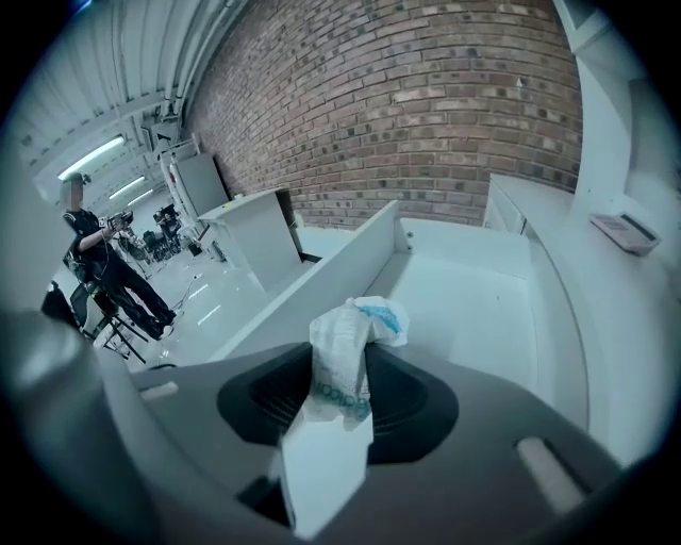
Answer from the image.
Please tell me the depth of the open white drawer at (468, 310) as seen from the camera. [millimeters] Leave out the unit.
213
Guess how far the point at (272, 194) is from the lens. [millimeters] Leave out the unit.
1182
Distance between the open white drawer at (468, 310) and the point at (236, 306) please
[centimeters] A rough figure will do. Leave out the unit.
159
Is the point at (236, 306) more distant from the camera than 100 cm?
Yes
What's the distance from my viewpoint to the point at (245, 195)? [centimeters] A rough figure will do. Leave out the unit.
176
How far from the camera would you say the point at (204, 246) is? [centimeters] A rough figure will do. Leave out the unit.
149
